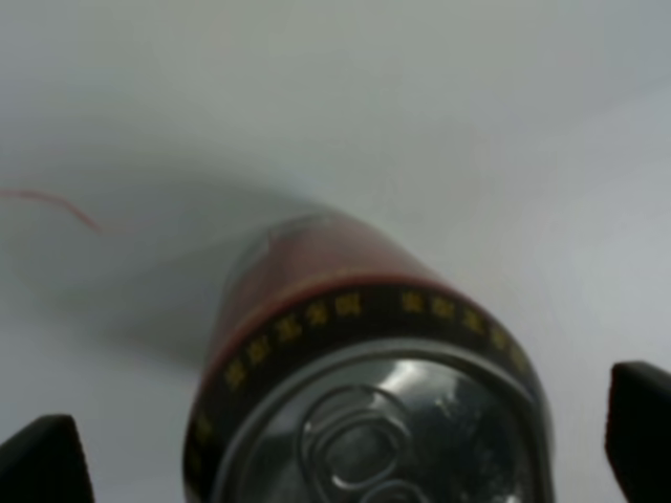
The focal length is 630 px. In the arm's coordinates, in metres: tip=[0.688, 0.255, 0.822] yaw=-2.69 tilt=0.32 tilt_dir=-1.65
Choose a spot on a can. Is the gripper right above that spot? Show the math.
Can: pixel (360, 381)
Going straight down, the gripper lands at: (311, 319)
Error right in the image: about -0.006 m (measured parallel to the ground, though from here the point appears right of the landing spot)
Error up in the image: about 0.016 m (measured parallel to the ground, though from here the point appears below the landing spot)
Image right, in the arm's axes = (cos(yaw), sin(yaw)) = (cos(-2.69), sin(-2.69)) = (-0.900, -0.436)
Image up, in the arm's axes = (-sin(yaw), cos(yaw)) = (0.436, -0.900)
Move = error right * image right + error up * image up = -0.006 * (-0.900, -0.436) + 0.016 * (0.436, -0.900) = (0.012, -0.012) m
New position = tip + move = (0.688, 0.255) + (0.012, -0.012) = (0.700, 0.243) m
Length of the move = sqrt(0.012^2 + (-0.012)^2) = 0.017 m
Lined up (within 0.02 m)? 0.017 < 0.02, so yes
